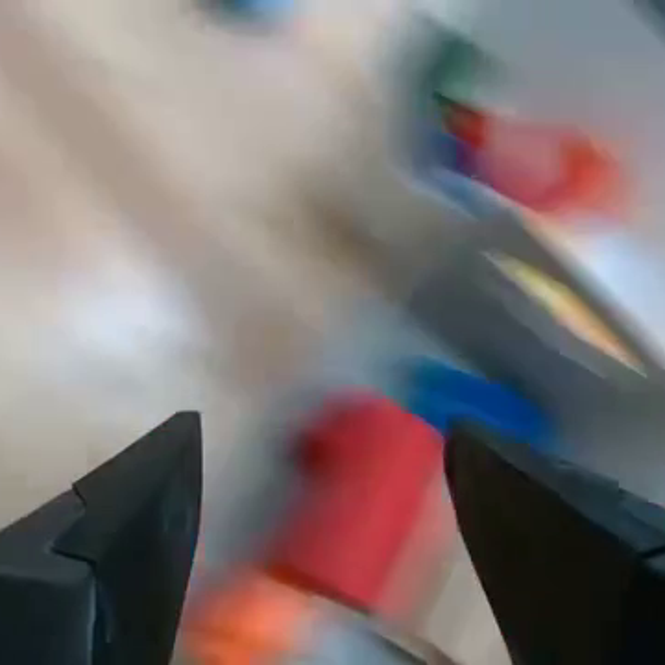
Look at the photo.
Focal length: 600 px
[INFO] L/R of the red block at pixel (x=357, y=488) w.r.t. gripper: right
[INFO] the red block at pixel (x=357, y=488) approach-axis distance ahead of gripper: 61mm
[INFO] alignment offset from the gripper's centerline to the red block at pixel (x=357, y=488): right 16mm and down 54mm
